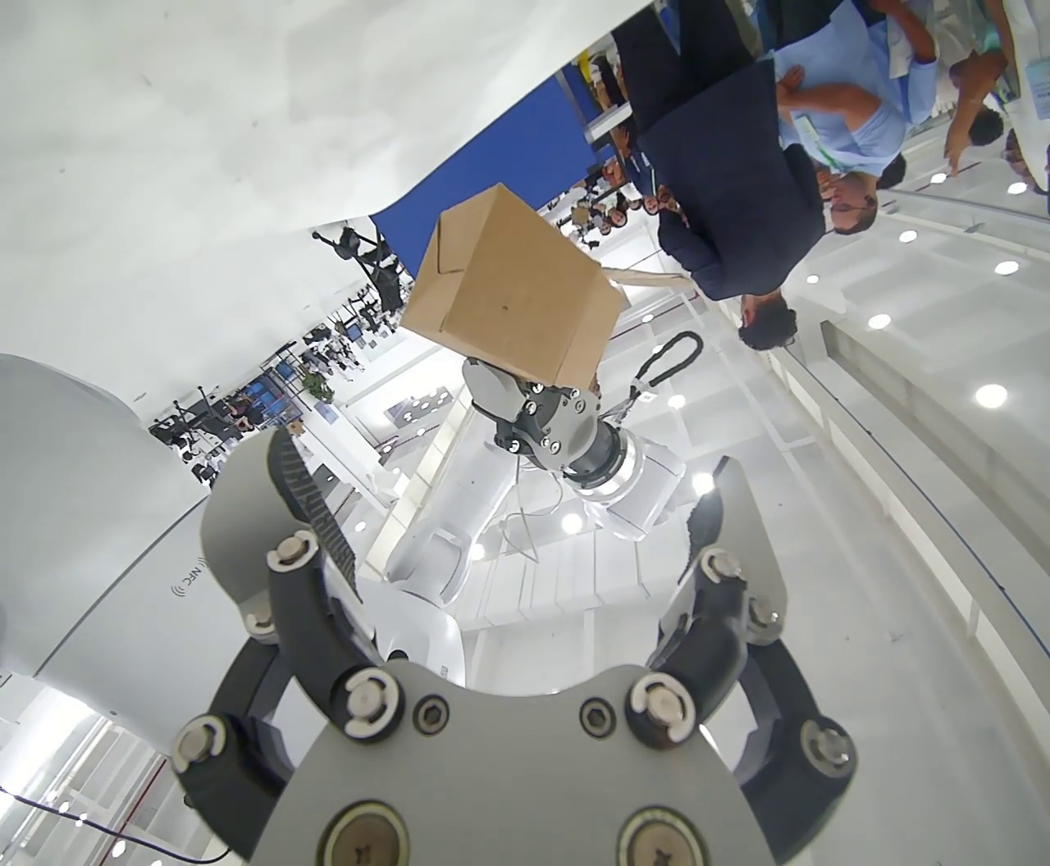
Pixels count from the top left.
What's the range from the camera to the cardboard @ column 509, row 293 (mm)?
Around 206mm
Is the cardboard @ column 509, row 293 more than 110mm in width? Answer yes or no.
No
